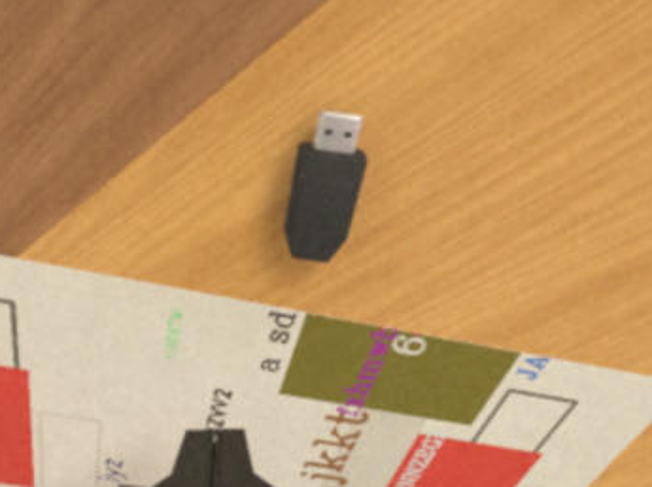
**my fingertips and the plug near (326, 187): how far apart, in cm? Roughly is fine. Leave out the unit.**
6

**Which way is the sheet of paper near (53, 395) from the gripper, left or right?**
left

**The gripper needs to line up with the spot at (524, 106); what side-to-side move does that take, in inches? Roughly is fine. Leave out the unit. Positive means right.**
+2

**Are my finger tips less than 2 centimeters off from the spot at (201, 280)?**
No

